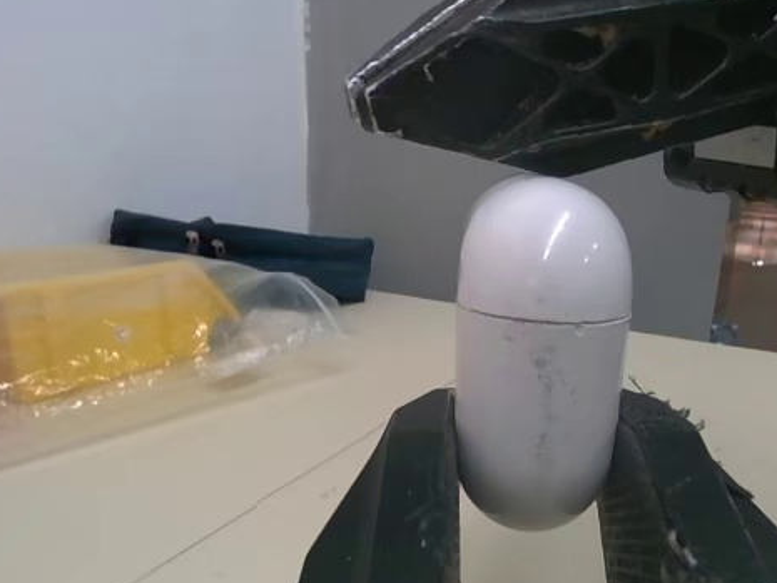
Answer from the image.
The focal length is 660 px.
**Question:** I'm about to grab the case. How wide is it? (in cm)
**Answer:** It measures about 2.1 centimeters.

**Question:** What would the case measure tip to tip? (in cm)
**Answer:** Around 4.3 centimeters, longest side.

